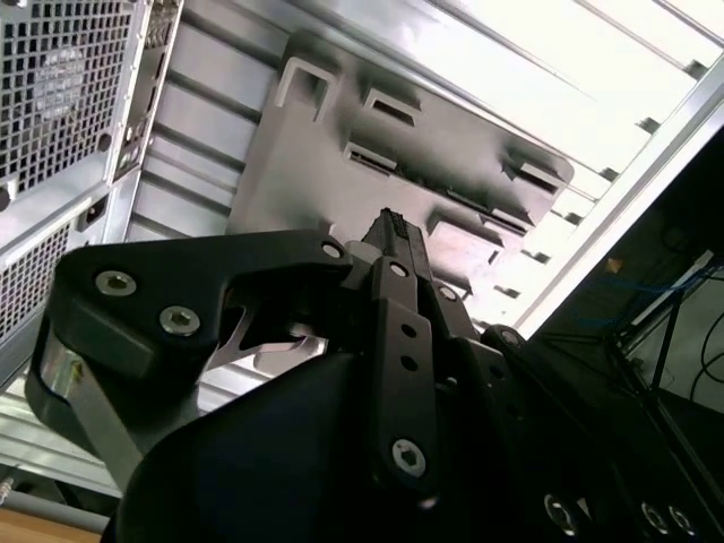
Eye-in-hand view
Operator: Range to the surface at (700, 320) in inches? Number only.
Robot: 50
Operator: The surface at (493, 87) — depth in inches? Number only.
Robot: 12
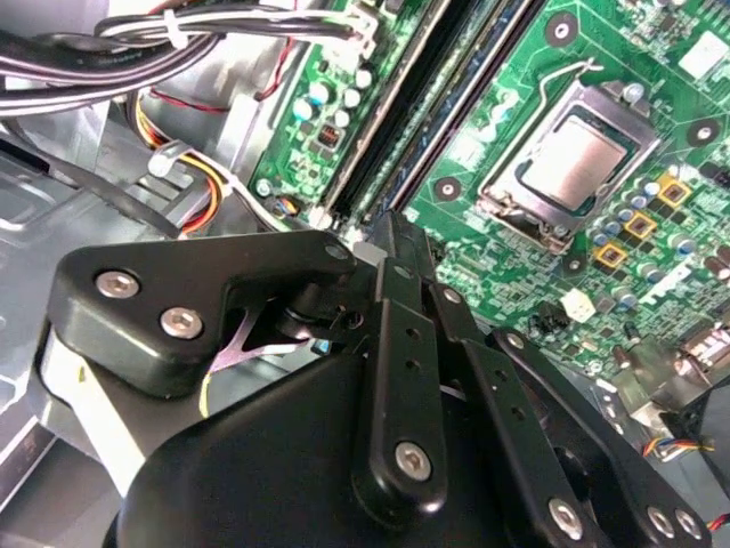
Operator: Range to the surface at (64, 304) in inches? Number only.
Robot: 3
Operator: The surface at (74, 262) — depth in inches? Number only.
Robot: 3
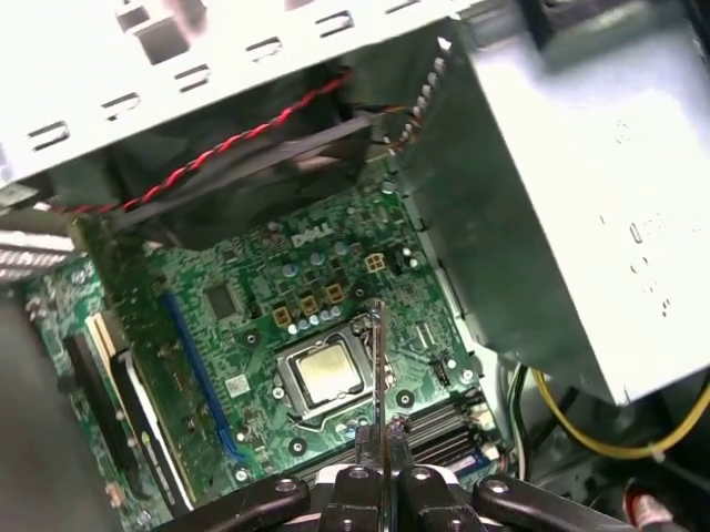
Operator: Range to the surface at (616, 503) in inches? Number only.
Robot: 10
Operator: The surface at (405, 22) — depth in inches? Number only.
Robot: 5
